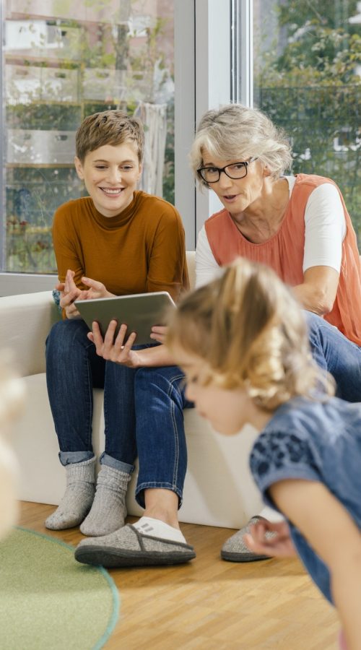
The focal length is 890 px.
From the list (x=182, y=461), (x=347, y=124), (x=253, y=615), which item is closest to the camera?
(x=253, y=615)

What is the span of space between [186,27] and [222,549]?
7.48 feet

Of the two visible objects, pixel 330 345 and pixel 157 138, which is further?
pixel 157 138

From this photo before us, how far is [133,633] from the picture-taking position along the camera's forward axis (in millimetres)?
1709

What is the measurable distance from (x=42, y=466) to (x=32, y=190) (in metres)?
2.04

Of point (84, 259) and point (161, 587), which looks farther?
point (84, 259)

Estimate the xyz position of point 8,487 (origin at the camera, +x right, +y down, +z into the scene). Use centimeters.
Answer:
(-19, 18, 100)

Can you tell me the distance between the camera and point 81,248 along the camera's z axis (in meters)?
2.61

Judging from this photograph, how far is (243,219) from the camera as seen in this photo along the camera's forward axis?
2463 mm

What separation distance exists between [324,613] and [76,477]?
2.81ft

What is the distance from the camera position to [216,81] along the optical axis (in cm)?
358

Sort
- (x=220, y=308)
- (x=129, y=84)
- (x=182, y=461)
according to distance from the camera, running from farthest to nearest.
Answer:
(x=129, y=84), (x=182, y=461), (x=220, y=308)

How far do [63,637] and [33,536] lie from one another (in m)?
0.62

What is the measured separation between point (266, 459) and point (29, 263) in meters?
3.38

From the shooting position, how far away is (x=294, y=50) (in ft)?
11.0

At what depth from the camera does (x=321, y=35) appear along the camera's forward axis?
3258mm

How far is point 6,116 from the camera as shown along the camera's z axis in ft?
14.3

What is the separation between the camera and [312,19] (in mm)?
3266

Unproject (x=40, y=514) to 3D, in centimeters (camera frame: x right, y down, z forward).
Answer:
(-39, 53, 250)

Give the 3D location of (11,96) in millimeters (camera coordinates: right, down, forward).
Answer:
(-819, -1106, 4309)

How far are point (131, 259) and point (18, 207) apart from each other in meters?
1.99

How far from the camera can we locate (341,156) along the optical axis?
332 centimetres

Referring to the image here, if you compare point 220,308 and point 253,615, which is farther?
point 253,615
